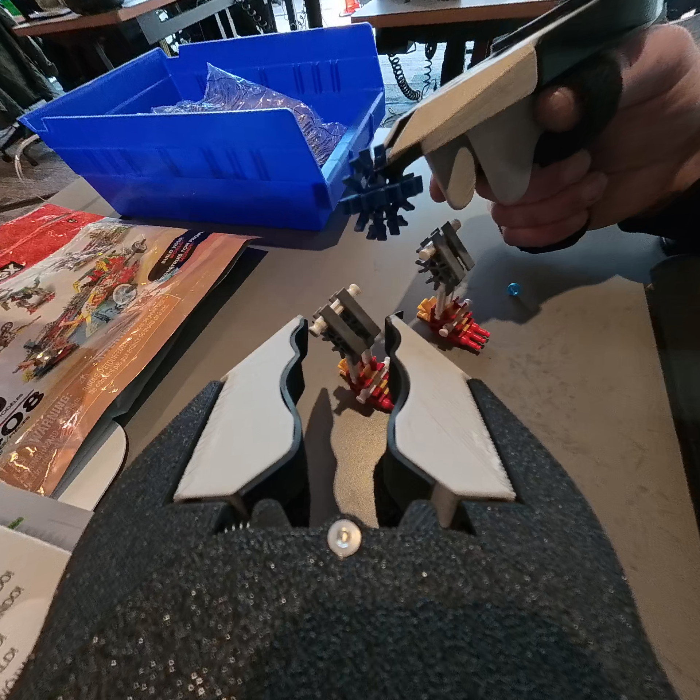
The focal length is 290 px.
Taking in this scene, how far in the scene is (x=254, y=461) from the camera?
0.068 metres

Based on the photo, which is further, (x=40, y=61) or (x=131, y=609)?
(x=40, y=61)

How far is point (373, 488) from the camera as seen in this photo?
0.159m

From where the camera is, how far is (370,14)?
105.5 centimetres

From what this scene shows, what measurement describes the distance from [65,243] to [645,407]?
21.07 inches

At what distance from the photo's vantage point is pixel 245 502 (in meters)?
0.063

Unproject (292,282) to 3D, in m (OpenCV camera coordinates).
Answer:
(-0.050, -0.059, 0.256)

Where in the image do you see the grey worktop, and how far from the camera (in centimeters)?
(549, 397), 17.3 centimeters

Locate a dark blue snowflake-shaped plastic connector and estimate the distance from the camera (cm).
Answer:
[378,197], 12.2 cm

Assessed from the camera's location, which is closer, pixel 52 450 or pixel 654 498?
pixel 654 498

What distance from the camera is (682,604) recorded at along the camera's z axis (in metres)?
0.120

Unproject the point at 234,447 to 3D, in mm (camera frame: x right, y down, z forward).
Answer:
(-28, 24, 72)

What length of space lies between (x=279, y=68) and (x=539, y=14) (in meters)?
1.113

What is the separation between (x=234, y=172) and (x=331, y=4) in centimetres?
548.1

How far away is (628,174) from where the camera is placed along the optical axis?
17.1 cm

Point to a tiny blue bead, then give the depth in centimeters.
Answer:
(514,289), 21.7 centimeters

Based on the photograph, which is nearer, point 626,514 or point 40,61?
point 626,514

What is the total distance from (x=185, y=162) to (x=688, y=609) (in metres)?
0.415

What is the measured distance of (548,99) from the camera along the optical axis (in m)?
0.124

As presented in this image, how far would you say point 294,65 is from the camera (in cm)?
34.0
